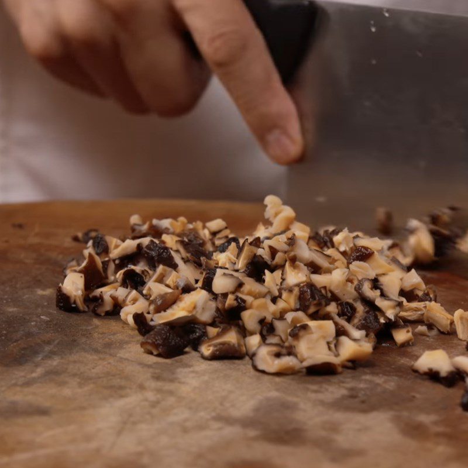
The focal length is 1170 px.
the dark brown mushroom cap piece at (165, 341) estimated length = 0.017 metres
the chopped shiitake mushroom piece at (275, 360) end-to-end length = 0.017 metres
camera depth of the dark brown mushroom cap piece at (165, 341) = 0.419 metres
